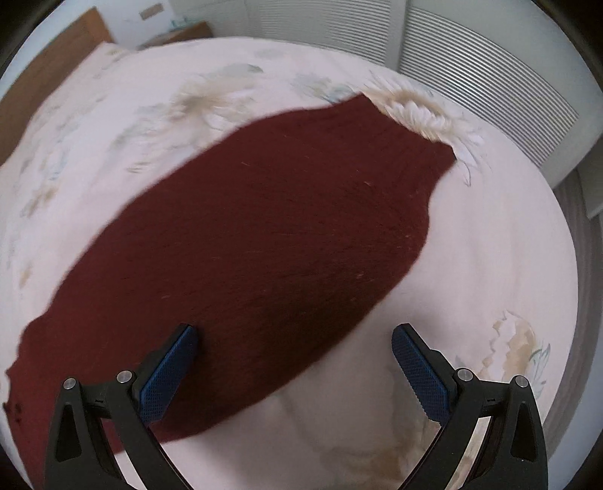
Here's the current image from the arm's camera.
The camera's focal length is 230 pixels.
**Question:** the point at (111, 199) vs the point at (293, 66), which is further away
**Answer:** The point at (293, 66).

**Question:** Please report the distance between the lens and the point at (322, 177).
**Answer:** 13.3 centimetres.

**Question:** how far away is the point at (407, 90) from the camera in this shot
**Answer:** 17.0 centimetres.

